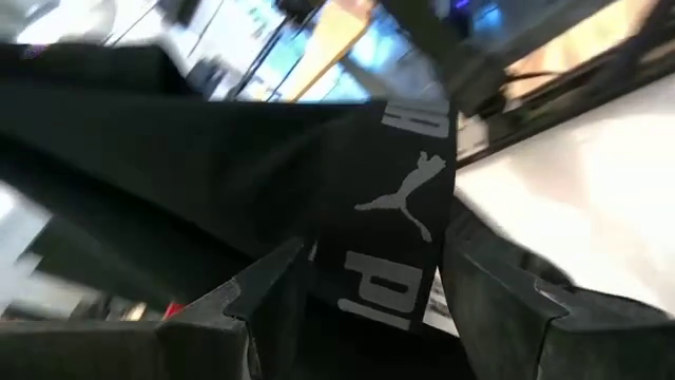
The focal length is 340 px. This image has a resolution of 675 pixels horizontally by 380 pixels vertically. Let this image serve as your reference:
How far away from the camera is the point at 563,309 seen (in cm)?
6.1

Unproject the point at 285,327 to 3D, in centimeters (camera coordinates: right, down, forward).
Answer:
(-1.3, 3.1, 7.9)

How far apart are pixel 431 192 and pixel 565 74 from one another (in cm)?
52.0

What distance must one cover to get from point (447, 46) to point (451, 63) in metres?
0.022

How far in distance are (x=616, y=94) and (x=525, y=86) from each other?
133 millimetres

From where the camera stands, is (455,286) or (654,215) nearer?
(455,286)

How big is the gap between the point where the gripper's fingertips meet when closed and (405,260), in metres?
0.013

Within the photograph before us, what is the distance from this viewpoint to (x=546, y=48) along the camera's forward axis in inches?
22.42

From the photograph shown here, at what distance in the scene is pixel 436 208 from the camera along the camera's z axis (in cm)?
11.3

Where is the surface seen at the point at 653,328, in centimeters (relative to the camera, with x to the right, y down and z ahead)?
(3.7, 1.6, 4.0)

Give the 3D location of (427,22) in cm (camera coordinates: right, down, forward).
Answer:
(10.5, -20.6, 41.0)

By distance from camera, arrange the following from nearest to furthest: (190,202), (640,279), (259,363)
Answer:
(259,363), (190,202), (640,279)

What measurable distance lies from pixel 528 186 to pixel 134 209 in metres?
0.495

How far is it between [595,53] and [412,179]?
0.526 m

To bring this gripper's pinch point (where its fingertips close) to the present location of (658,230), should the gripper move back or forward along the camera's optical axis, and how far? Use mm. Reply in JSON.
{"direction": "forward", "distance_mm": 230}

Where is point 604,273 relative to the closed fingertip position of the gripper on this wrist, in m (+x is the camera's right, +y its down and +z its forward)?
(0.270, 0.066, 0.248)

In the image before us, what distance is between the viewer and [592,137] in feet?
1.470

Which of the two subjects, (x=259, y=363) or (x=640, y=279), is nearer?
(x=259, y=363)

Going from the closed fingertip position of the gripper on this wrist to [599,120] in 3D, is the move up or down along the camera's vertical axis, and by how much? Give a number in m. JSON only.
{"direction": "up", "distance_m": 0.116}

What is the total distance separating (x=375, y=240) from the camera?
0.117 metres

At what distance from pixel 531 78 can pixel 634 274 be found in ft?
1.129

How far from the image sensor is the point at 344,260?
11.8cm

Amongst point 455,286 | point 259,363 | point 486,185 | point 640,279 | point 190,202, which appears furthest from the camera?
point 486,185

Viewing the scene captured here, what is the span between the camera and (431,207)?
0.114 metres

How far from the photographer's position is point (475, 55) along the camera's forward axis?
0.429 m

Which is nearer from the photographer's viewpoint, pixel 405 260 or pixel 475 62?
pixel 405 260

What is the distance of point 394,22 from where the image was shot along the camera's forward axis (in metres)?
0.412
